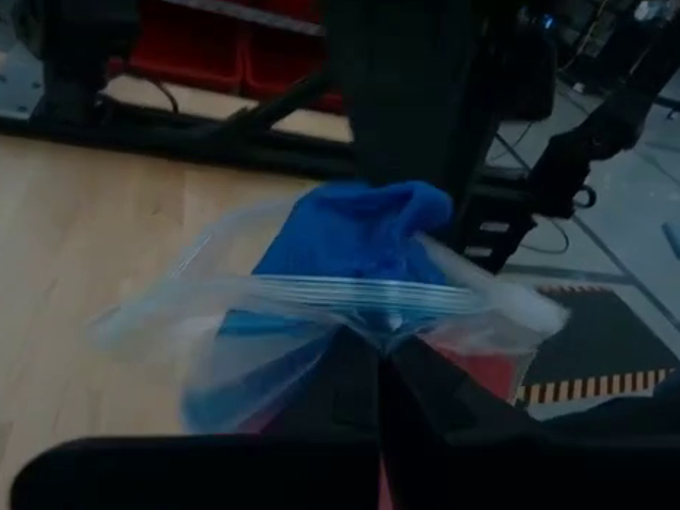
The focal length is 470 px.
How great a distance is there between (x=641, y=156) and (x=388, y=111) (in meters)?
4.986

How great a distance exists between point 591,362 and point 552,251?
0.733 m

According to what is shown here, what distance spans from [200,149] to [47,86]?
146 millimetres

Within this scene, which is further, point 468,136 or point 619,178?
point 619,178

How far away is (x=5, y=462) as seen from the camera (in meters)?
0.238

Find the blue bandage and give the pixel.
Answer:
(353, 230)

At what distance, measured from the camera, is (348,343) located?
8.9 centimetres

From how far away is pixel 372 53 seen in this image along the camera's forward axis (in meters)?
0.129

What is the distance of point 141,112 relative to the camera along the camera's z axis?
1.612 ft

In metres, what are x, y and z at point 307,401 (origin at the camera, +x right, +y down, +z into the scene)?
(-0.005, 0.021, 0.066)

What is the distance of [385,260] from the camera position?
0.393ft

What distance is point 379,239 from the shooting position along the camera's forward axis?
123mm

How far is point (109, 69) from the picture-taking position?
0.453 meters

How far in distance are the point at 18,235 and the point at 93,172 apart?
0.105m

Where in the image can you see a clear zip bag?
[303, 332]

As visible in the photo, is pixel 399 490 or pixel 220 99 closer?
pixel 399 490

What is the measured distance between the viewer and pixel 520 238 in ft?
2.208

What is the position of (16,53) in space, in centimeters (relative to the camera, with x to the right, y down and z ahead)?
(-35.5, -22.1, 50.7)

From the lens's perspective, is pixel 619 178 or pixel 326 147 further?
pixel 619 178
